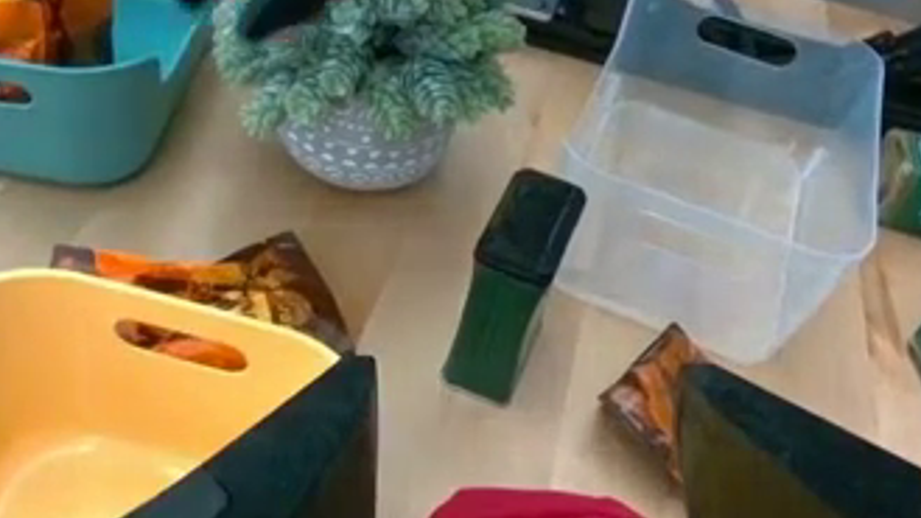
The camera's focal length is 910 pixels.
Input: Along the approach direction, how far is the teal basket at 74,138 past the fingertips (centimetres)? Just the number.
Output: 30.5
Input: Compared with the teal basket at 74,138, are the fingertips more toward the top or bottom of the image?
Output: bottom
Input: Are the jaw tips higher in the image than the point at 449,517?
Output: yes
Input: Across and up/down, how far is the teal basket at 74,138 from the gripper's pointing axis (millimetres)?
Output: 169 left; 38 down
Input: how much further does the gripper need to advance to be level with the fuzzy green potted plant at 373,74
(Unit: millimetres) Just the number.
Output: 303
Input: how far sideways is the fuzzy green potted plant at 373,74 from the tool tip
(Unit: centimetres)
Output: 3.3 left
